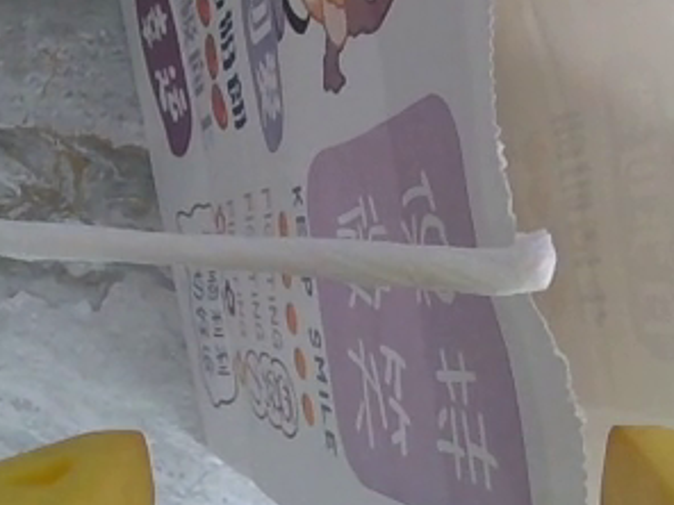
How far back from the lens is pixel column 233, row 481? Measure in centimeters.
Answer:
roughly 37 cm
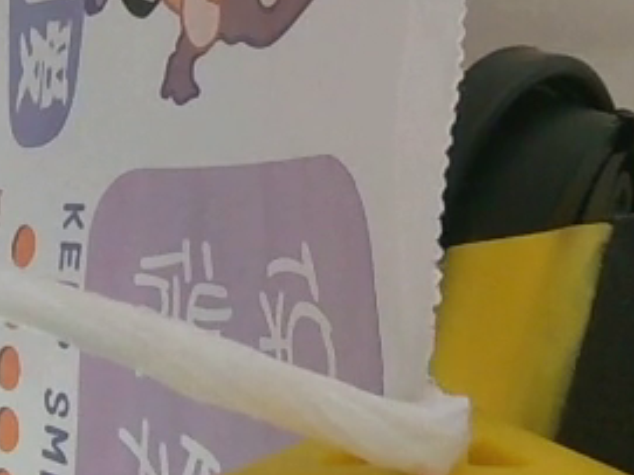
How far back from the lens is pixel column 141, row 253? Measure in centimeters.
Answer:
roughly 14 cm
